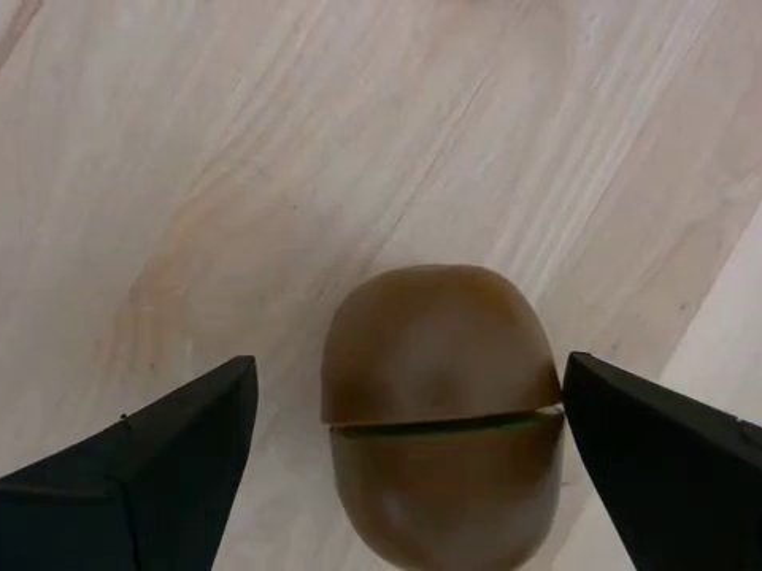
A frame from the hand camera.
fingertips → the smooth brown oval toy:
0.6 in
